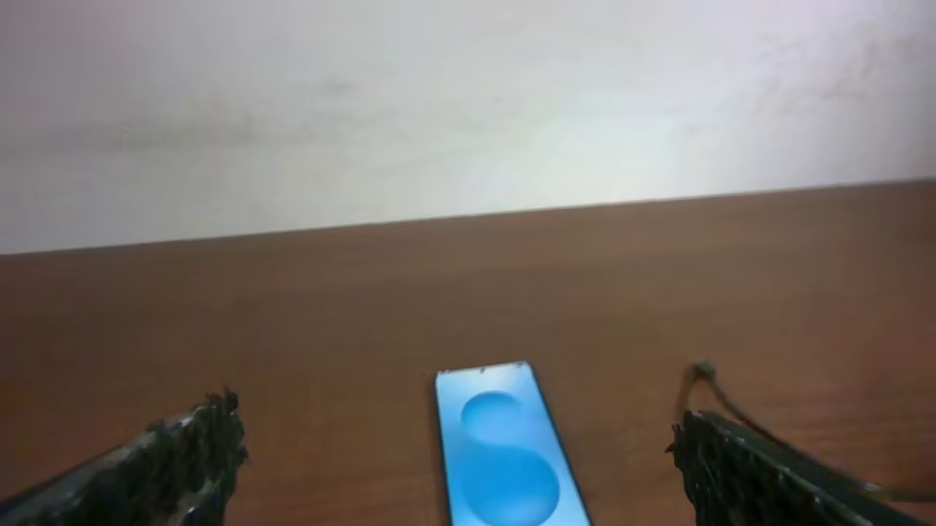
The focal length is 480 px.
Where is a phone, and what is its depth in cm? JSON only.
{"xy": [508, 474], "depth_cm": 28.5}
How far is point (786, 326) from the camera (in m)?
0.409
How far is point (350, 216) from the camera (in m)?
0.624
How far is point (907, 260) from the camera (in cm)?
50.2
